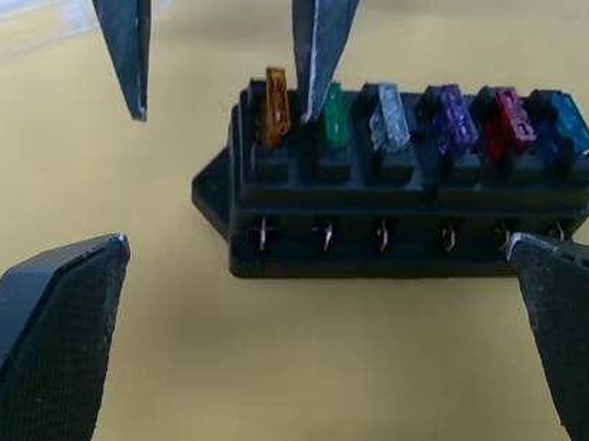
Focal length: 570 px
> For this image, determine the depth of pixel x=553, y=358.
92 mm
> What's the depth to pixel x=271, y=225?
156 mm
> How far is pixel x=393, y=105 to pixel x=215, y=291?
74 mm
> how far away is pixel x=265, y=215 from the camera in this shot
152 mm
